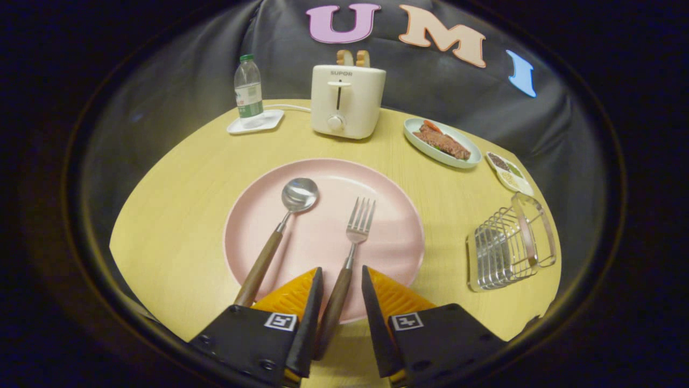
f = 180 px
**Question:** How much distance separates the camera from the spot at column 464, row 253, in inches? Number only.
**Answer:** 7.5

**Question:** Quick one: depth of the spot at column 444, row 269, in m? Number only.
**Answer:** 0.174

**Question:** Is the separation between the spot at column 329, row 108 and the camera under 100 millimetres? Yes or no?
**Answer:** No.

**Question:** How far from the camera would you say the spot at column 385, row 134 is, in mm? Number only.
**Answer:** 380

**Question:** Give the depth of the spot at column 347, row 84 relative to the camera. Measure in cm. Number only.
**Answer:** 22.9

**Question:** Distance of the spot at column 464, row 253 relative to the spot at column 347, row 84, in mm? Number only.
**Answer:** 341

